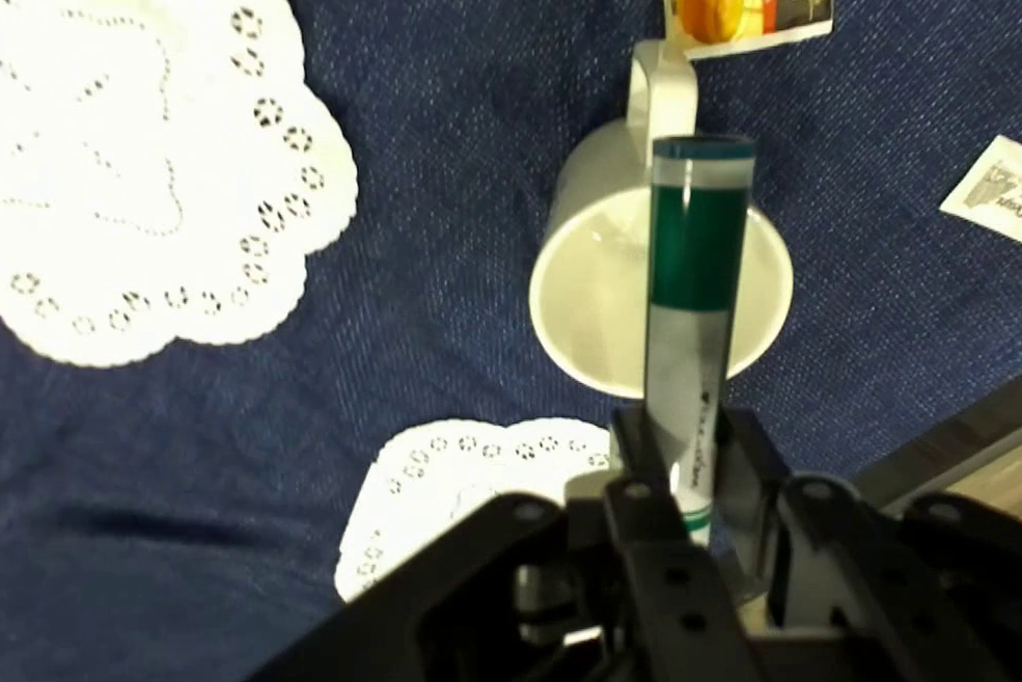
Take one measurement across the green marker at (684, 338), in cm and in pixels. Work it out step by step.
Actual size ≈ 1.7 cm
Endpoints: (646, 337), (729, 341)
Size in the image = sqrt((729 - 646)^2 + (341 - 337)^2) = 83 px
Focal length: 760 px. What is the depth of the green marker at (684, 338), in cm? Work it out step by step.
Depth = focal length * actual size / size in the image = 760 * 1.7 / 83 = 15.6 cm
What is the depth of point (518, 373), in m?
0.424
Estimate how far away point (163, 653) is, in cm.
63.0
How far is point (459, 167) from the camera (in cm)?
33.9
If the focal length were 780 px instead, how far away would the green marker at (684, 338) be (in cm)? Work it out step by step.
Depth = focal length * actual size / size in the image = 780 * 1.7 / 83 = 16.0 cm
